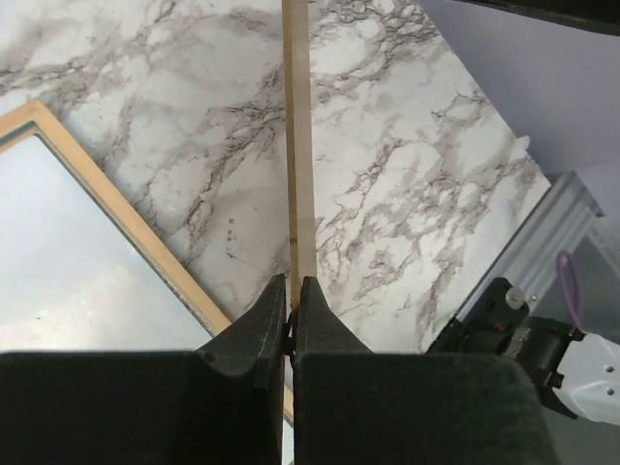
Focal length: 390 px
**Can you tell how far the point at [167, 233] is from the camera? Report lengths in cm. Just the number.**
37.7

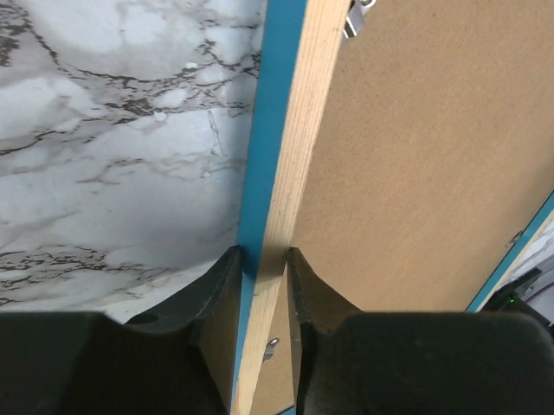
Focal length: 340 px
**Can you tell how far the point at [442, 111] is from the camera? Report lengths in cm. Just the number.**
16.6

